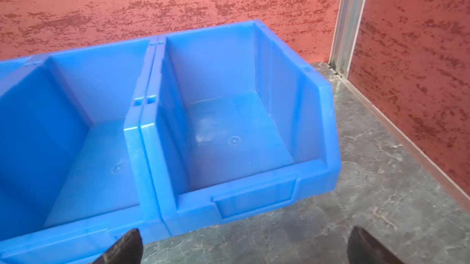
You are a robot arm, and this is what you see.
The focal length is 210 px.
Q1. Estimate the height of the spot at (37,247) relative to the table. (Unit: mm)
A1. Approximately 56 mm.

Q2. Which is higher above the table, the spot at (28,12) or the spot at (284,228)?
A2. The spot at (28,12).

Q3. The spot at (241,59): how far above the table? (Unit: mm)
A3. Approximately 60 mm.

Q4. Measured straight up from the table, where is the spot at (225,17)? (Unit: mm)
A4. Approximately 93 mm.

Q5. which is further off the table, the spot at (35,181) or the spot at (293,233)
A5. The spot at (35,181).

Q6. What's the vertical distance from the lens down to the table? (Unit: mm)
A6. Approximately 204 mm.

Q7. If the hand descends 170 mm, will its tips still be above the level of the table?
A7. Nope.

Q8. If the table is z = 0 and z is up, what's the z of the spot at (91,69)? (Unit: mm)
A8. Approximately 86 mm.

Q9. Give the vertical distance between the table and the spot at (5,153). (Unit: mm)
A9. Approximately 74 mm.

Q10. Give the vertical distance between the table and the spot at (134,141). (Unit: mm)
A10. Approximately 104 mm.

